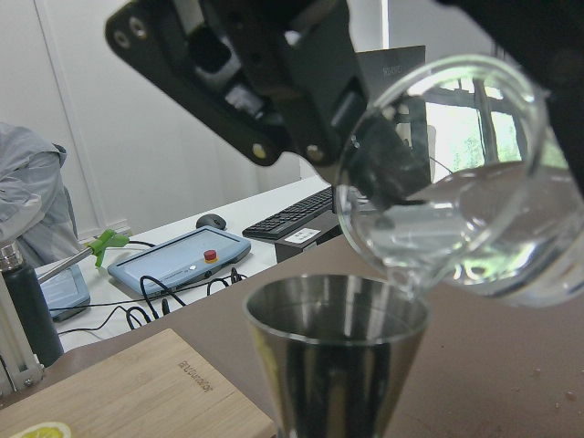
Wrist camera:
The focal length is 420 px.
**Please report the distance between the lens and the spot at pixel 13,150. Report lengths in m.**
1.196 metres

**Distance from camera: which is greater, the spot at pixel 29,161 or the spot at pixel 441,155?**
the spot at pixel 29,161

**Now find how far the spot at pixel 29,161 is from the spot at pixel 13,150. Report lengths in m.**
0.062 metres

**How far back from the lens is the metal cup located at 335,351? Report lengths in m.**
0.089 metres

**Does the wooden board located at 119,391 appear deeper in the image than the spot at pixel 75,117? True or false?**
false

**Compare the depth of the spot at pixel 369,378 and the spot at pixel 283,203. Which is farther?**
the spot at pixel 283,203

